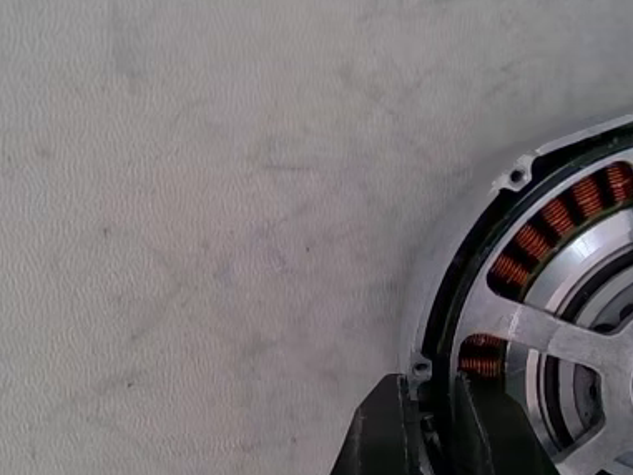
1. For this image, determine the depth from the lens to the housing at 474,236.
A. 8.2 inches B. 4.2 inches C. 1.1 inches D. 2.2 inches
B
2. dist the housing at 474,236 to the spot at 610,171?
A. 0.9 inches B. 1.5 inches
A
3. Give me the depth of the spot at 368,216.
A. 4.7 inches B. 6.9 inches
A
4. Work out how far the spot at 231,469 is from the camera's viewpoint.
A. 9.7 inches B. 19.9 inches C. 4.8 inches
C
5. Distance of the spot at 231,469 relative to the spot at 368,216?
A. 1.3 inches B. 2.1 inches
B
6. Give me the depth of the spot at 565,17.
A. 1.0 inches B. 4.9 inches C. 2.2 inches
B
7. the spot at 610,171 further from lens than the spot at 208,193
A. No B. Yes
A
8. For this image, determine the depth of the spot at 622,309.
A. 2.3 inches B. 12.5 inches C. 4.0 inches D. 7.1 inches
C
